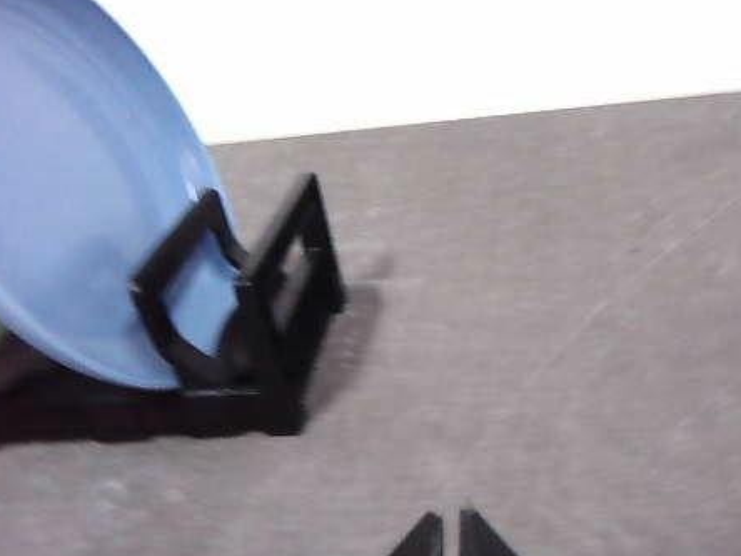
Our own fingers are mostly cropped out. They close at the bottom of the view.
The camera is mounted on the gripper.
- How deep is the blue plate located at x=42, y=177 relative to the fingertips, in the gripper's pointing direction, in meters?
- I'd say 0.236 m.
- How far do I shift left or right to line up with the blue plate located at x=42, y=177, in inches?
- It's 7.0 in to the left.
